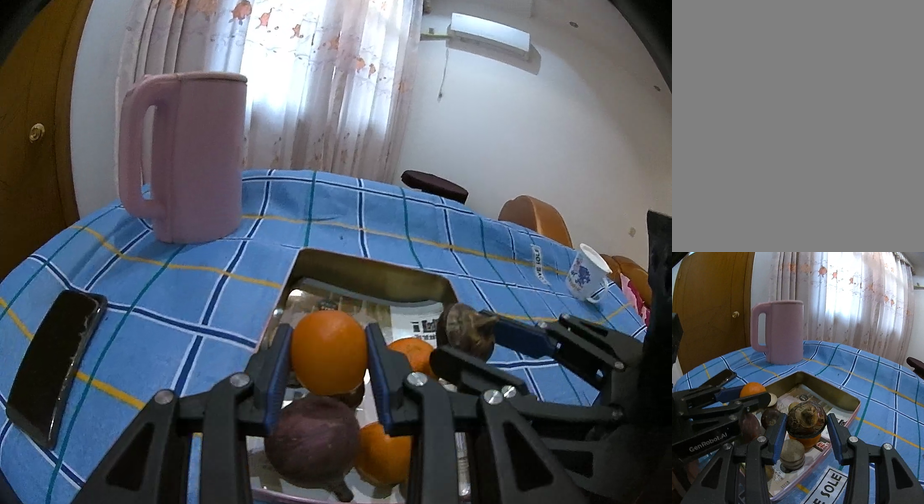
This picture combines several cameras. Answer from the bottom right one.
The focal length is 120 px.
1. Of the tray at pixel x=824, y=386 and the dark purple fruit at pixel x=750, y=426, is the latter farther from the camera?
no
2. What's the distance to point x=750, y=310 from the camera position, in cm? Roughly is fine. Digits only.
85
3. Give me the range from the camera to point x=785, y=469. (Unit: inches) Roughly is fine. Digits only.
5
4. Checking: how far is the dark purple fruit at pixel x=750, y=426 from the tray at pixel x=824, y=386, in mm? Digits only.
156
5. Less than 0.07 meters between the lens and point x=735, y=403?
no
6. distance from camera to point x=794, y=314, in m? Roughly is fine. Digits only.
0.33
